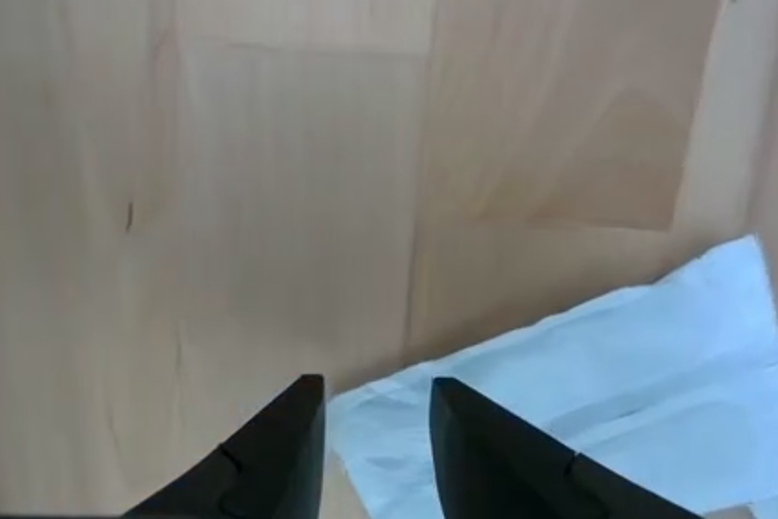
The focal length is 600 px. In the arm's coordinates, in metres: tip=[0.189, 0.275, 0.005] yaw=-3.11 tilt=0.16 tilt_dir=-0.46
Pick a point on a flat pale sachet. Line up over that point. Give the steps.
Flat pale sachet: pixel (591, 402)
Going straight down, the gripper lands at: (379, 372)
Error right in the image ≈ 0.042 m
Error up in the image ≈ -0.003 m
Image right, in the arm's axes = (cos(yaw), sin(yaw)) = (cos(-3.11), sin(-3.11)) = (-1.000, -0.032)
Image up, in the arm's axes = (-sin(yaw), cos(yaw)) = (0.032, -1.000)
Move = error right × image right + error up × image up = 0.042 × (-1.000, -0.032) + (-0.003) × (0.032, -1.000) = (-0.042, 0.002) m
Target = tip + move = (0.189, 0.275) + (-0.042, 0.002) = (0.147, 0.277) m
Distance to move = √((-0.042)² + 0.002²) = 0.042 m
Lined up already (within 0.02 m)? 0.042 ≥ 0.02, so no
